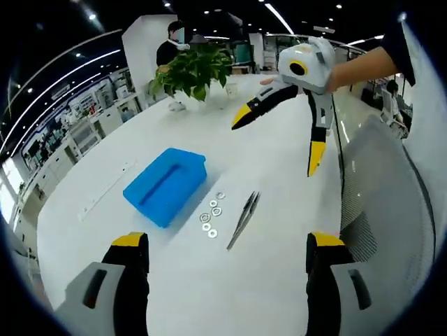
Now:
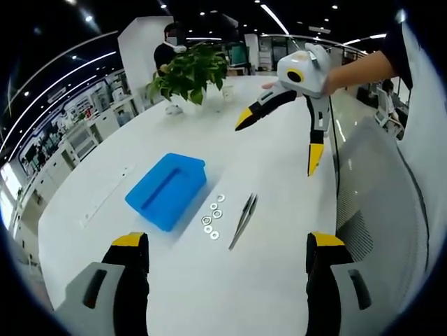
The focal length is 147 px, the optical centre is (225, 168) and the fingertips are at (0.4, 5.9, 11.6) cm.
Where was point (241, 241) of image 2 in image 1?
[240, 240]
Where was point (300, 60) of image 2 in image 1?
[304, 52]
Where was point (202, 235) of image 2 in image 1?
[200, 233]
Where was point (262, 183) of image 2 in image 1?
[263, 181]
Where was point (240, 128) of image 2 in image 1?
[239, 126]
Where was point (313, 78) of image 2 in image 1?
[318, 72]
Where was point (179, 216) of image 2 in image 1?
[177, 212]
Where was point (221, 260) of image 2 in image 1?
[220, 259]
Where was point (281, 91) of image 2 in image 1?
[281, 86]
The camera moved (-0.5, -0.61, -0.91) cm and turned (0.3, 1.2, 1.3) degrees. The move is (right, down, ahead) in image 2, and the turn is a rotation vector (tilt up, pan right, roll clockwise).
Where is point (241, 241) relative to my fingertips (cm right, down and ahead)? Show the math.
In image 1: (240, 240)
Lens distortion: small
Corrected for the turn = (240, 240) rotated by (-0.3, -1.2, -1.3) degrees = (239, 240)
Disparity in x = 239 - 241 = -2 px, too small to triangulate
Depth: about 22.6 cm
Right of the camera: about 2.6 cm
Down from the camera: about 12.3 cm
From the fingertips = (right, down, depth) - fingertips = (2.6, 12.3, 22.6) - (0.4, 5.9, 11.6) = (2.2, 6.4, 11.0) cm
Is that point where the fingertips would close? no
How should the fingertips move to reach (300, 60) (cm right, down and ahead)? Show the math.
In image 1: (304, 52)
Lens distortion: too large to triangulate
Depth: about 14.3 cm
Right of the camera: about 10.4 cm
Down from the camera: about -14.9 cm
From the fingertips = (right, down, depth) - fingertips = (10.4, -14.9, 14.3) - (0.4, 5.9, 11.6) = (10.0, -20.8, 2.7) cm
Is that point where the fingertips would close? no
